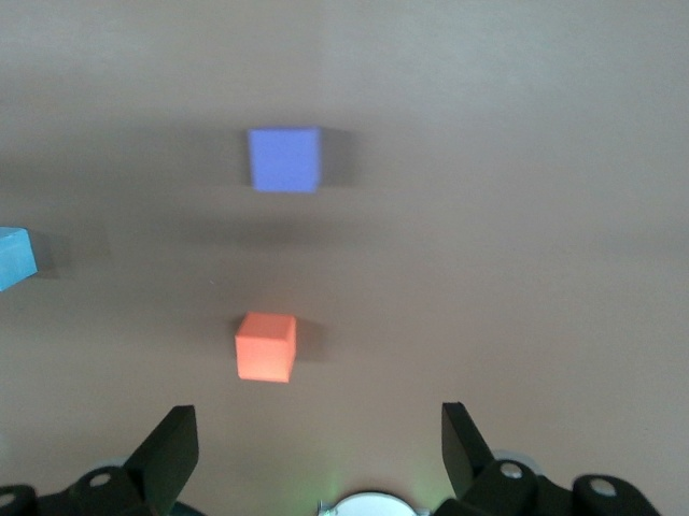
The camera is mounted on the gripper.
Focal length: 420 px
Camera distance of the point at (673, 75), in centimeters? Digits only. 40.9
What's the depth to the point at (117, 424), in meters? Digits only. 0.658
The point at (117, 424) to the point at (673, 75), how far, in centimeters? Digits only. 85.7
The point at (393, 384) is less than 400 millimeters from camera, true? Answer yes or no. no
